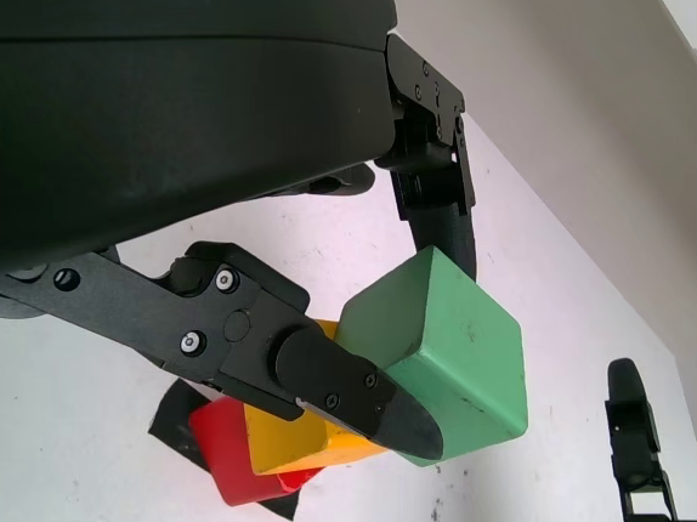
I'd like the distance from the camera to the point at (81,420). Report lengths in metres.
About 0.184m
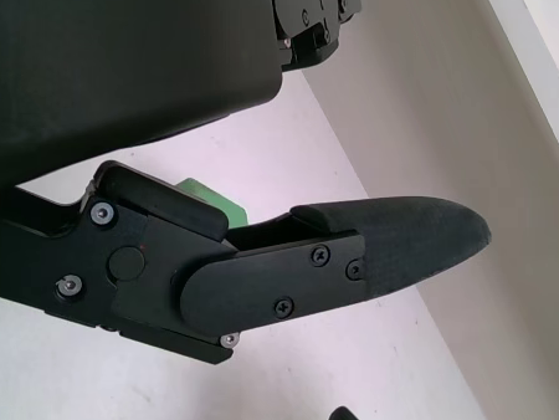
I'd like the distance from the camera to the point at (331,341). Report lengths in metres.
About 0.378m
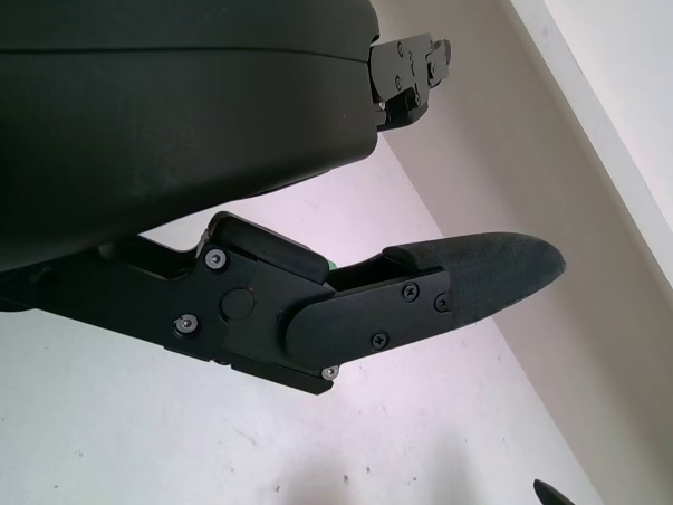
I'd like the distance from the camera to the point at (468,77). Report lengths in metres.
About 0.559m
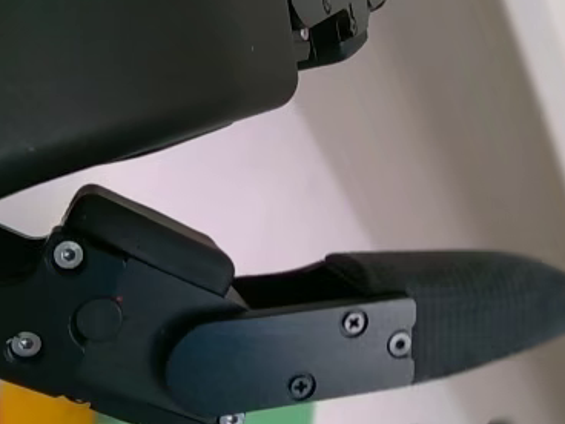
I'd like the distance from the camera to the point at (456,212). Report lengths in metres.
About 0.667m
